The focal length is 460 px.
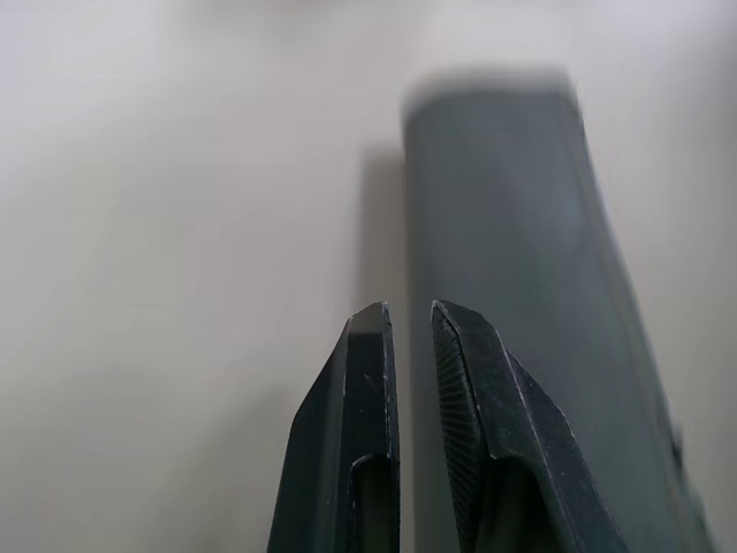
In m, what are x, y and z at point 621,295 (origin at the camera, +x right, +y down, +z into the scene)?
(0.070, 0.005, 0.125)

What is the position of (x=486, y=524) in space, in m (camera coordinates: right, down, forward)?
(0.016, 0.034, 0.062)

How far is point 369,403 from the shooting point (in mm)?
64

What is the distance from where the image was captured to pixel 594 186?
14.1 cm

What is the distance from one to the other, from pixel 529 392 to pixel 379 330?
2.6cm

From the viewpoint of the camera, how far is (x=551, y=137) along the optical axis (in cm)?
15.3

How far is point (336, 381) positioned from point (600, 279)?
0.303ft

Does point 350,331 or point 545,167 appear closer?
point 350,331

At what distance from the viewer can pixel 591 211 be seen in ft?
0.453

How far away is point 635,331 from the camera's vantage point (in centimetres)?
12.0

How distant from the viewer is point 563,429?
6.2 cm

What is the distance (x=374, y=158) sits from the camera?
167 millimetres

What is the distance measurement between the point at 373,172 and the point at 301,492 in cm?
12.6

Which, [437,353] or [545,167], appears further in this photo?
[545,167]

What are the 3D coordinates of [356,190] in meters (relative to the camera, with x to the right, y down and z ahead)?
(-0.004, -0.031, 0.164)

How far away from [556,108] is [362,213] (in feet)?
0.258

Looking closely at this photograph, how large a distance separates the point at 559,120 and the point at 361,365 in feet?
0.424

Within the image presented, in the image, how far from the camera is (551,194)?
142 millimetres

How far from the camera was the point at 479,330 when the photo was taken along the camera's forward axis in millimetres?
78

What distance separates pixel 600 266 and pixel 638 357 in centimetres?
2.7
